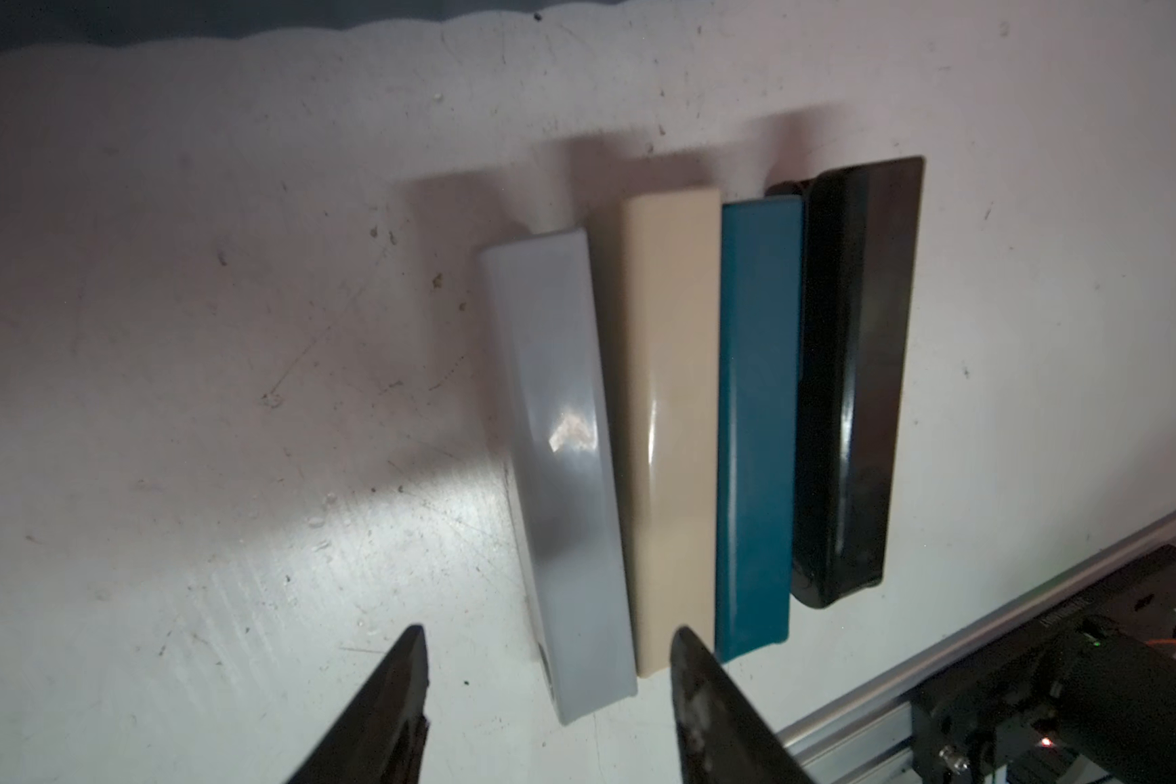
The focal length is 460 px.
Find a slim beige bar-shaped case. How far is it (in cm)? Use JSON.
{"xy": [657, 240], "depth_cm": 11.1}
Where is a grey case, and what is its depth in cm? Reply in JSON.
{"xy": [535, 271], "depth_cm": 10.5}
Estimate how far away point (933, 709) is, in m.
0.22
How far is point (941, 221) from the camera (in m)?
0.17
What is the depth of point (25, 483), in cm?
11.3
